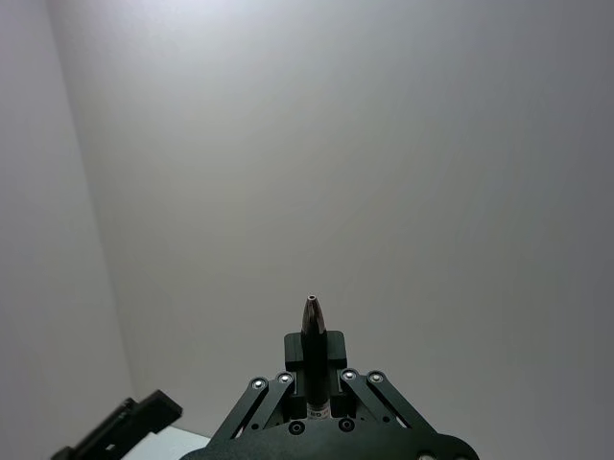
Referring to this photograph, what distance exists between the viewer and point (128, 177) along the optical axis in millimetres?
727

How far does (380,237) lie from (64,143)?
0.62 meters

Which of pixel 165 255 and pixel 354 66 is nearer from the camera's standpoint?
pixel 354 66

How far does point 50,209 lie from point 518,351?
774mm

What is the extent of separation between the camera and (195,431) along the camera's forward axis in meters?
0.76

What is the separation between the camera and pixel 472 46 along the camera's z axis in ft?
1.25

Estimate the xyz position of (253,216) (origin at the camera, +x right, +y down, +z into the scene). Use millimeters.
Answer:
(-78, -22, 581)

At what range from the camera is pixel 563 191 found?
14.30 inches

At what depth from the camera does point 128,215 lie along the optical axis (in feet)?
2.47

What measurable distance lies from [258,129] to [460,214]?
11.68 inches

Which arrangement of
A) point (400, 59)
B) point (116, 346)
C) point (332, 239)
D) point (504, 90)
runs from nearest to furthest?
point (504, 90) < point (400, 59) < point (332, 239) < point (116, 346)

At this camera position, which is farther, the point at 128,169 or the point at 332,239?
the point at 128,169

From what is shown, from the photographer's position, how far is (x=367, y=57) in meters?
0.44

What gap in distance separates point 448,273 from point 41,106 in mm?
737

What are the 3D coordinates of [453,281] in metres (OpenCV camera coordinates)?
(0.172, 0.059, 0.435)

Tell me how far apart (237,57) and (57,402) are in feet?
2.30

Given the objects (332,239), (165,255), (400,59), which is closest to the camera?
(400,59)

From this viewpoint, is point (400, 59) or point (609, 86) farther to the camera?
point (400, 59)

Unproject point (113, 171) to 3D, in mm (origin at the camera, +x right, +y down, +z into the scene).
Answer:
(-381, -119, 749)

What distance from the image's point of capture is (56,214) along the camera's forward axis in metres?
0.70

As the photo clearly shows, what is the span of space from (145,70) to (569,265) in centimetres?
66.7

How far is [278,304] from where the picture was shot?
0.58 metres

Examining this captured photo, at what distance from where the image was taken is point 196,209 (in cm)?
64.3
